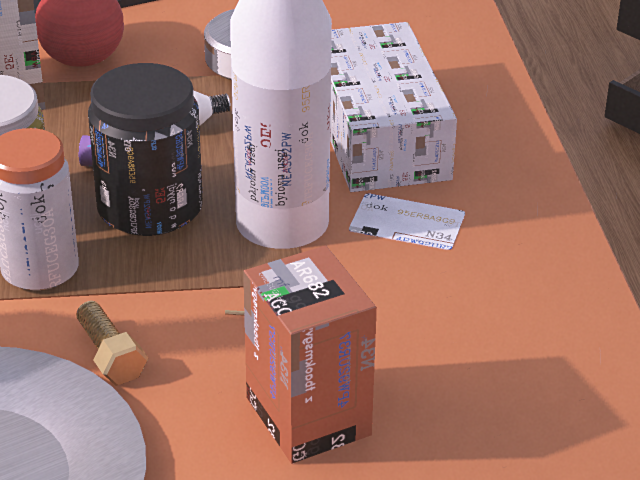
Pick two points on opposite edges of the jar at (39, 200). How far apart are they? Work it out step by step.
Actual span ≈ 12.4 cm
Endpoints: (39, 129), (39, 289)
Span in pixels = 289 - 129 = 160 px
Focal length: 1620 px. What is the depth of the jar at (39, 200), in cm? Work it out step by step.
Distance = focal length × actual span / span in pixels = 1620 × 12.4 / 160 = 125.5 cm
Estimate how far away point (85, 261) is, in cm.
128.3
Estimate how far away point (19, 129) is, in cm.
122.1
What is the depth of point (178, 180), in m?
1.28
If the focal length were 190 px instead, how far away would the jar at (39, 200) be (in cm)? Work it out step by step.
Distance = focal length × actual span / span in pixels = 190 × 12.4 / 160 = 14.7 cm
